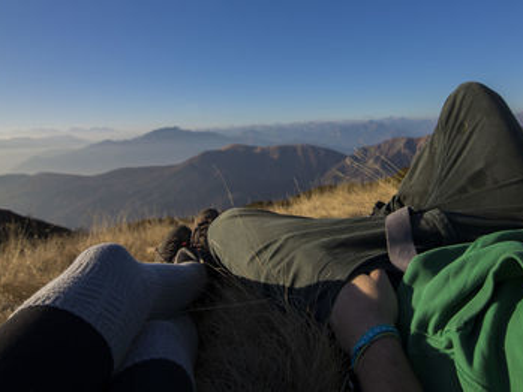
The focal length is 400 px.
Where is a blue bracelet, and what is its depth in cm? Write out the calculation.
Pixel: (370, 340)
Edge pixels: (349, 359), (391, 325)
Size in the image = √((391 − 349)² + (359 − 325)²) = 54 px
Physical size ≈ 6.7 cm
Depth = focal length × physical size / size in the image = 400 × 6.7 / 54 = 49.6 cm
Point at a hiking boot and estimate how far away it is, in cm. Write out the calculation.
Pixel: (203, 234)
Edge pixels: (201, 261), (207, 208)
Size in the image = √((207 − 201)² + (261 − 208)²) = 53 px
Physical size ≈ 13.5 cm
Depth = focal length × physical size / size in the image = 400 × 13.5 / 53 = 101.9 cm
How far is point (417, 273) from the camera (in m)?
0.534
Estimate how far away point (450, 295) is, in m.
0.455
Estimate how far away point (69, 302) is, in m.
0.467
